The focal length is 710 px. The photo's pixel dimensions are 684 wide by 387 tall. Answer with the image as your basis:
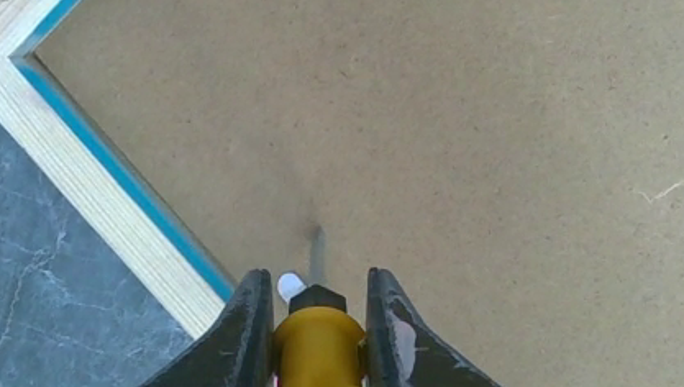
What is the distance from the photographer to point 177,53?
193mm

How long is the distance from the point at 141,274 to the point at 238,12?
7.6 cm

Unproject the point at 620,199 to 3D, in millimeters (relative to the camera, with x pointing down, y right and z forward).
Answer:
(2, 73, 186)

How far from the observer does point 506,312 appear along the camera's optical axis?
0.196 meters

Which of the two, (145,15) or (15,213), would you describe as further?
(15,213)

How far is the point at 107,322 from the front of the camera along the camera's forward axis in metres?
0.220

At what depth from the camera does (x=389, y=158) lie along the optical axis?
0.192 meters

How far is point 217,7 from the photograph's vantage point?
190 mm

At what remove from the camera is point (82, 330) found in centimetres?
22.2

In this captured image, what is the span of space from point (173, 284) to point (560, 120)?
11.2 centimetres

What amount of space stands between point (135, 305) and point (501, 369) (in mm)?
111

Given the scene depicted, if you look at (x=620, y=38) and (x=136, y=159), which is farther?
(x=136, y=159)

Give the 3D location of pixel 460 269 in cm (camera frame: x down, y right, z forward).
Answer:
(2.1, 3.2, 19.5)

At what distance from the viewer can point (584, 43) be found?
180mm

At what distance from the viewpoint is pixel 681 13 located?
0.176m

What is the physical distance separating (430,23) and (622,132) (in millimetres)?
57

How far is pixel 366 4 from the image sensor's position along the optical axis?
7.28 inches

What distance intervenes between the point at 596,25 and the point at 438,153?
5.1 centimetres

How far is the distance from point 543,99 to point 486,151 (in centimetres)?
2.0

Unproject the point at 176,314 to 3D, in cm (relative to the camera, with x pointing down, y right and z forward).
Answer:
(3.3, -4.6, 19.6)

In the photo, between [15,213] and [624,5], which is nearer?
[624,5]
